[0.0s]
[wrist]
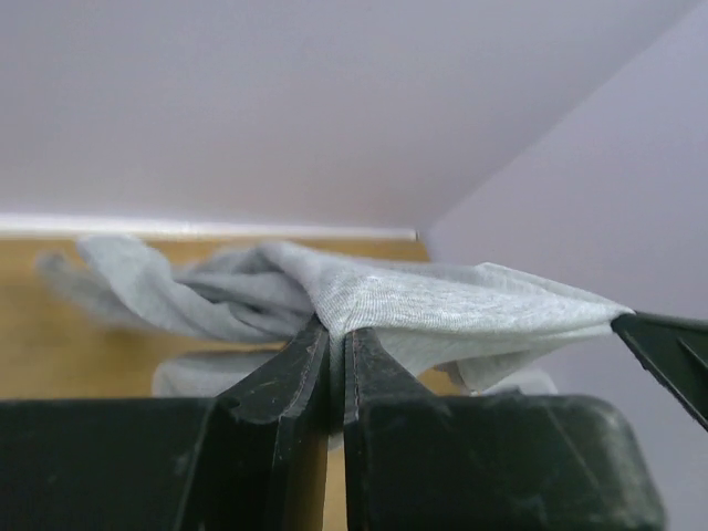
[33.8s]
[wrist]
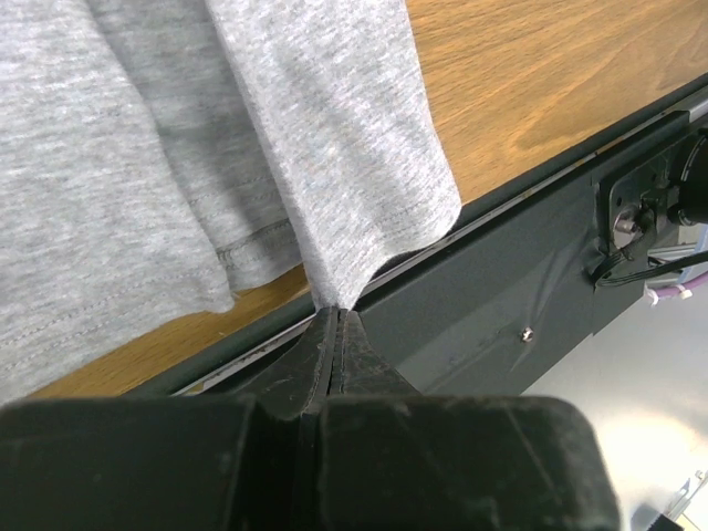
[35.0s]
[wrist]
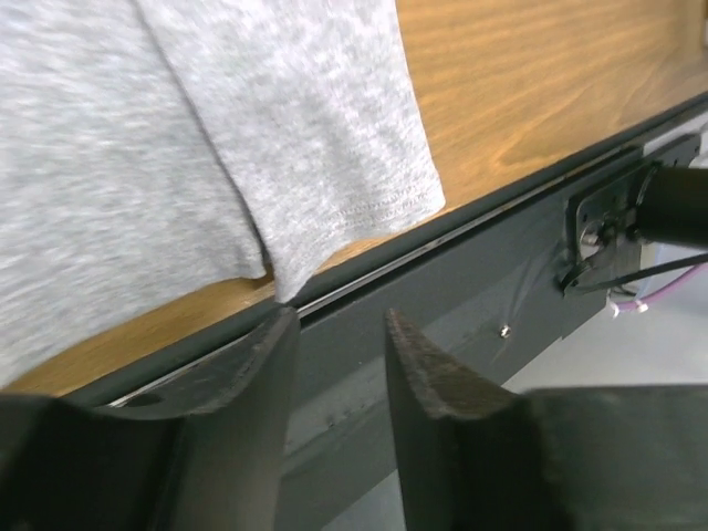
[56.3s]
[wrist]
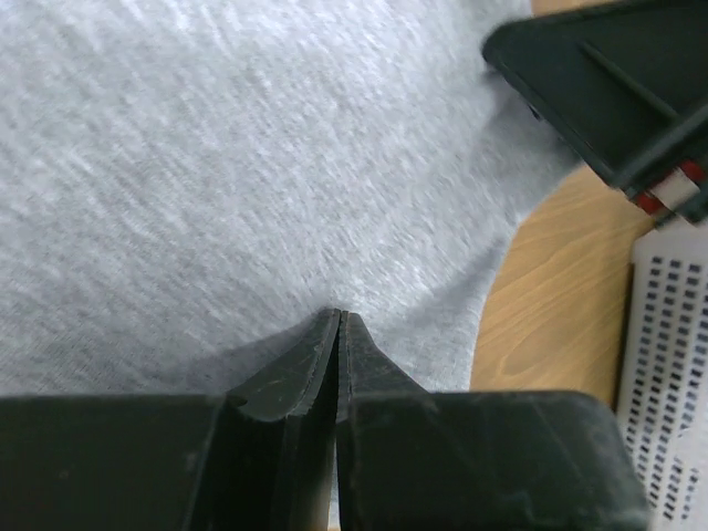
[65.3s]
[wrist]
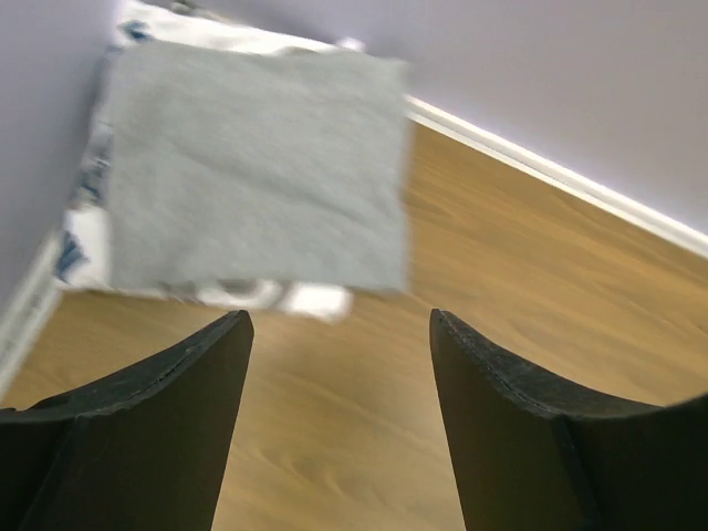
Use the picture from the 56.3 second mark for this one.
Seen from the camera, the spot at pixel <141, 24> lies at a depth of 3.9 inches.
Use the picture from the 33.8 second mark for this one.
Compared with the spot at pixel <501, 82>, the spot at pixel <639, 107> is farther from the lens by 2.7 inches.
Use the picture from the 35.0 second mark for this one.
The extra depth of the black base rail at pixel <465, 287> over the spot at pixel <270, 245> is 3.9 inches.
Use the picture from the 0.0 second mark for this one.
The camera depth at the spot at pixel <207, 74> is 17.0 inches.
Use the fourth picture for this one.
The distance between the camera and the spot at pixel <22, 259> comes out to 3.6 inches.
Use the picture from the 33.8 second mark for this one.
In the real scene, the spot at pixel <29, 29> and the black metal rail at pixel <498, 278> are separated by 8.6 inches, point to point.
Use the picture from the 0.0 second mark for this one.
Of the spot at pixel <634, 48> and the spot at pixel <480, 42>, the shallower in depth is the spot at pixel <480, 42>.
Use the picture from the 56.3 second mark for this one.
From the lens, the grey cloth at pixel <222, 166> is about 4.6 inches away.
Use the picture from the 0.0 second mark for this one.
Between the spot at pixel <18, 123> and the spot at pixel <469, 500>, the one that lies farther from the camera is the spot at pixel <18, 123>.
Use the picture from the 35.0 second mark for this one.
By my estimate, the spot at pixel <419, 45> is 8.1 inches from the camera.
